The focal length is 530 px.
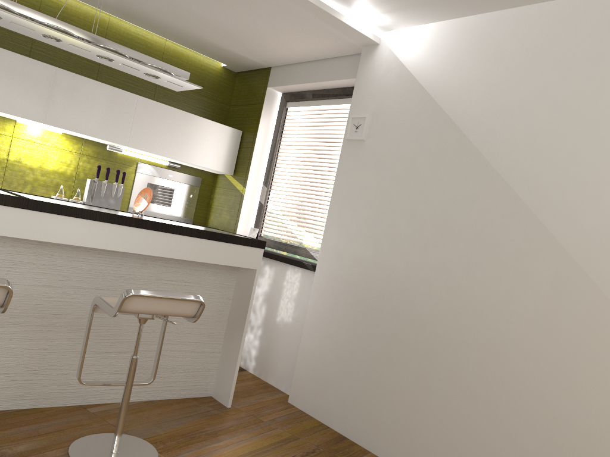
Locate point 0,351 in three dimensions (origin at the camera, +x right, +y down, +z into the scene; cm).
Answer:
(-158, 64, 274)

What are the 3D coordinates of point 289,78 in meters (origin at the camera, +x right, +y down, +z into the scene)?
(-0.13, -1.32, 4.65)

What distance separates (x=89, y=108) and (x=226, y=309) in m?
1.92

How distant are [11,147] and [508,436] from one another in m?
3.95

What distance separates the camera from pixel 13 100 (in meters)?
3.75

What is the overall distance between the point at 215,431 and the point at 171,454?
0.43 m

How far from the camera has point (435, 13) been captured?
3.30m

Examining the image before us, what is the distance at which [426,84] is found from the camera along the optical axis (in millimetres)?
3397

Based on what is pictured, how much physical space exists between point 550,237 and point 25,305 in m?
2.74

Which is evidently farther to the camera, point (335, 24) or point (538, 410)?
point (335, 24)

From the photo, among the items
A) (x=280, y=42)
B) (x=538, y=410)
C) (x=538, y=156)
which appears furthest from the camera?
(x=280, y=42)

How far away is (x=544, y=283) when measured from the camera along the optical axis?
2.66m

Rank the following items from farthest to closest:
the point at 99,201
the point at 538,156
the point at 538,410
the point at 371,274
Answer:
the point at 99,201 → the point at 371,274 → the point at 538,156 → the point at 538,410

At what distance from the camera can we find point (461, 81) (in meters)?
3.20

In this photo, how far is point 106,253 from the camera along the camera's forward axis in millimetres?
3037

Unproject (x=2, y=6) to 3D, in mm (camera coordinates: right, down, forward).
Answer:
(-1460, -1072, 2551)

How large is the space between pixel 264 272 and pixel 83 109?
6.29ft

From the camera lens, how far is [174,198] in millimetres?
5022

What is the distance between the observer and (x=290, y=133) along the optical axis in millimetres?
4839

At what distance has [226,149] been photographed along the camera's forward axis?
4.95 meters

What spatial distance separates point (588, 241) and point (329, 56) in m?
2.52

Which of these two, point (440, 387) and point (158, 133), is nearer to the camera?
point (440, 387)

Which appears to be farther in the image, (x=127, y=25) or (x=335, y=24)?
(x=127, y=25)
